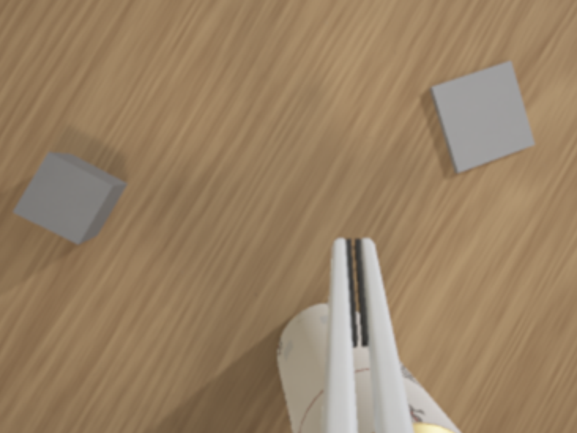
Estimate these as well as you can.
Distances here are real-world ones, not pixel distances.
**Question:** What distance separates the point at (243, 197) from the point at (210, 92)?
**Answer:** 5.6 cm

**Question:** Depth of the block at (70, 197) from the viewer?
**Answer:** 21.8 cm

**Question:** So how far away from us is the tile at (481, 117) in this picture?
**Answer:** 26.0 cm

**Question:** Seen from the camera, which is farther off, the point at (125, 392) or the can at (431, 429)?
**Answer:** the point at (125, 392)

